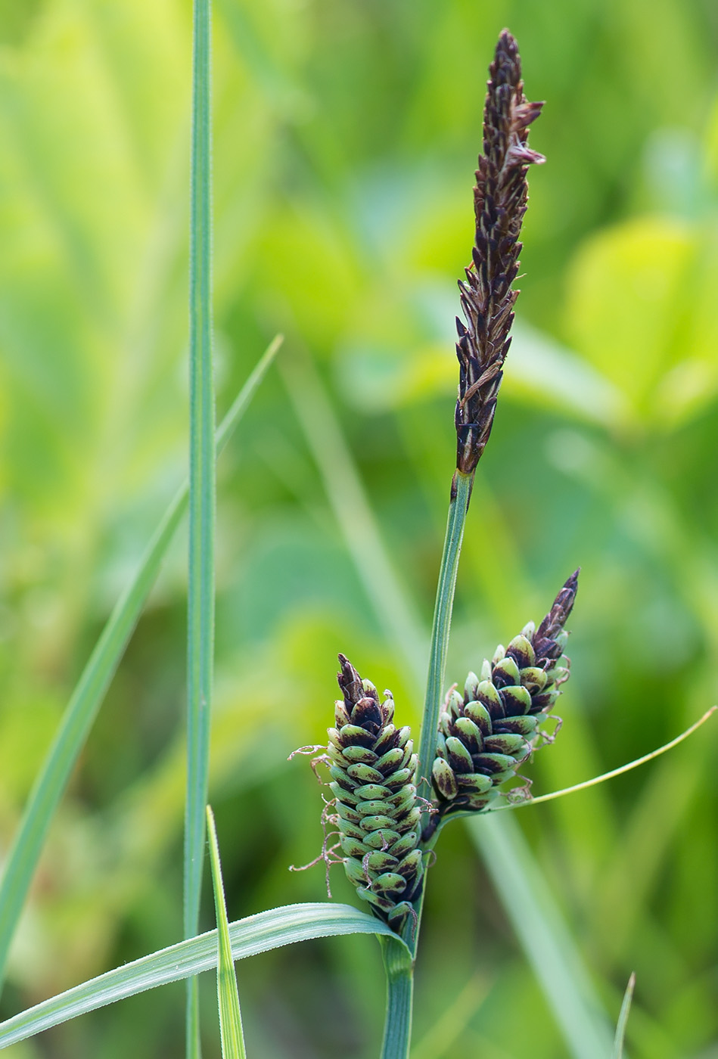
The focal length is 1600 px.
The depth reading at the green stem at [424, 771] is 99 mm.
